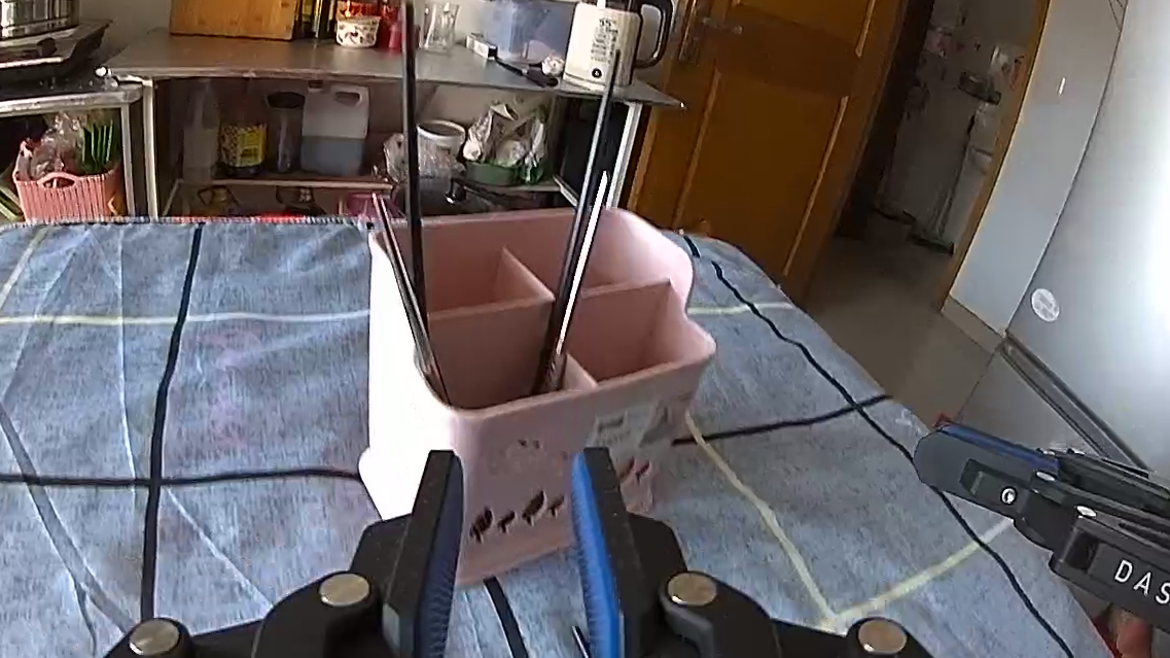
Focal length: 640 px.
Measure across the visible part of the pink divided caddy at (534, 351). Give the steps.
Physical span ~ 17.0 cm
Opposite edges: (530, 212), (542, 556)
Span in the image = sqrt((542 - 530)**2 + (556 - 212)**2) = 344 px
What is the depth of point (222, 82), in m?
1.26
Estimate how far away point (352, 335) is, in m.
0.42
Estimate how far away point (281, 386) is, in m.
0.36
